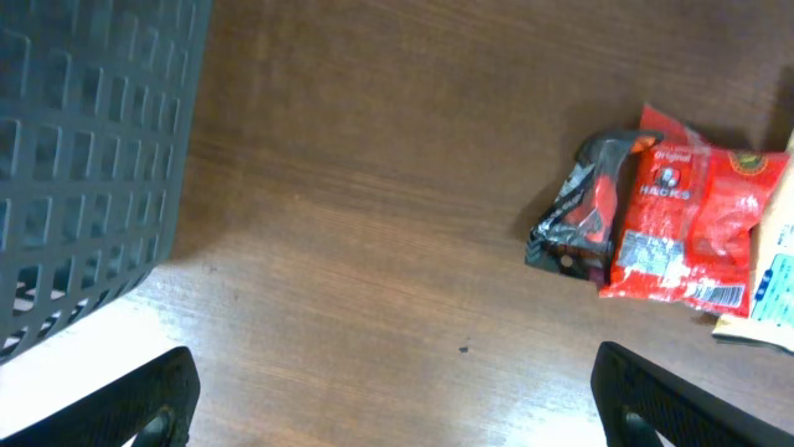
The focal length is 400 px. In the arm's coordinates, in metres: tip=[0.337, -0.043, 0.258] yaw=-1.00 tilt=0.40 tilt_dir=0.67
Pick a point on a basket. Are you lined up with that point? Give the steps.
Basket: at (86, 162)
Spot straight below the gripper: (409, 243)
Offset right in the picture ≈ -0.190 m
Offset up in the picture ≈ 0.060 m
Picture right, in the arm's axes = (cos(yaw), sin(yaw)) = (cos(-1.00), sin(-1.00)) = (0.540, -0.841)
Picture up, in the arm's axes = (-sin(yaw), cos(yaw)) = (0.841, 0.540)
Move = offset right × picture right + offset up × picture up = -0.190 × (0.540, -0.841) + 0.060 × (0.841, 0.540) = (-0.052, 0.192) m
Target = tip + move = (0.337, -0.043) + (-0.052, 0.192) = (0.285, 0.149) m
Distance to move = √((-0.052)² + 0.192²) = 0.199 m
Lined up (within 0.02 m)? 0.199 ≥ 0.02, so no
